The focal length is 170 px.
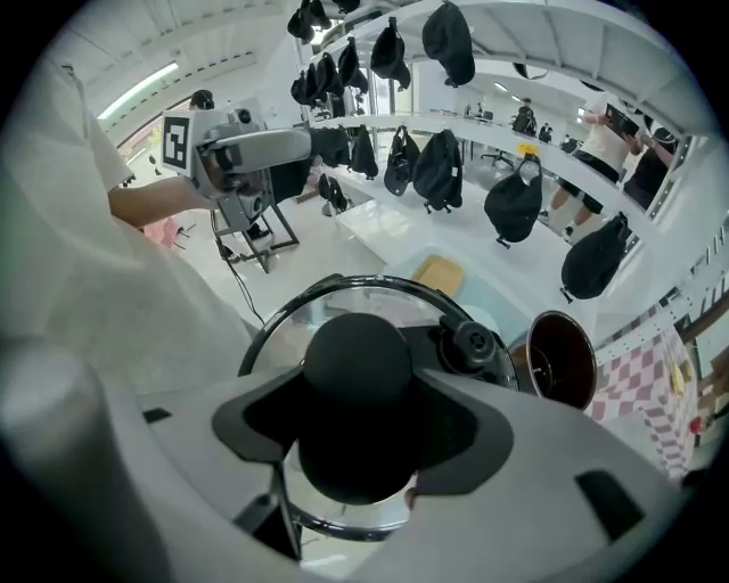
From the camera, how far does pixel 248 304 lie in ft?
4.249

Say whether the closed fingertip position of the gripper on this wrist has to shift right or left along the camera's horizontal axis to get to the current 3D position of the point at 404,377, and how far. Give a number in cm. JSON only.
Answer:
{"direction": "right", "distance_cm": 3.1}

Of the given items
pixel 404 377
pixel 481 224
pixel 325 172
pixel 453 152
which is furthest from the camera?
pixel 325 172

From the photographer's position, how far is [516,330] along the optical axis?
0.364 m

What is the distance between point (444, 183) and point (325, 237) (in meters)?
1.368

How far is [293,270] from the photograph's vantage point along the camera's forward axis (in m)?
1.454

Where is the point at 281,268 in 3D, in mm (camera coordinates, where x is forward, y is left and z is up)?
(1485, 743, 168)

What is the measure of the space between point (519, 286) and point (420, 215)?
0.477 meters

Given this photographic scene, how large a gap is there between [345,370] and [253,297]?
1549 mm

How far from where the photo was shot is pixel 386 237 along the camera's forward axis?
131.9 cm

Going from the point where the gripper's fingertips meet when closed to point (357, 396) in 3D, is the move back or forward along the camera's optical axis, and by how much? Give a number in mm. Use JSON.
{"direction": "back", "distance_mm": 21}

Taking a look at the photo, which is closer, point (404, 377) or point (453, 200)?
point (404, 377)

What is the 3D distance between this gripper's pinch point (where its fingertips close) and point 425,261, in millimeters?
459

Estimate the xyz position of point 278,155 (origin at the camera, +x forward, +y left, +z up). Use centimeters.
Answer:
(10.5, 6.5, 10.1)

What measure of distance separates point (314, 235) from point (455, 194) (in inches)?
58.23

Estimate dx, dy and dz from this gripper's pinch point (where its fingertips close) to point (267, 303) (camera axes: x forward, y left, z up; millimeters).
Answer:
(1178, 771, -87)

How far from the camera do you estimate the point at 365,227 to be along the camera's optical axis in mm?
1438

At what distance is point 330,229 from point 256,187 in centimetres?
166.0

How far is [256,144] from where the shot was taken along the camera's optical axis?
0.096 m

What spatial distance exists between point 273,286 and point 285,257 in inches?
13.08

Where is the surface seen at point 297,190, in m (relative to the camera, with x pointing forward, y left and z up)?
(0.200, 0.085, 0.125)

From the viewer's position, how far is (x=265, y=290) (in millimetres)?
1356

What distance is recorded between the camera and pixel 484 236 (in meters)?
0.587

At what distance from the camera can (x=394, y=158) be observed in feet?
2.113

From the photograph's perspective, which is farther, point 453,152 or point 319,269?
point 319,269

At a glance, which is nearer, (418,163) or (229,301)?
(418,163)

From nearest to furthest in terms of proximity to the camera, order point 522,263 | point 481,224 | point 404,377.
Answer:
point 404,377
point 522,263
point 481,224
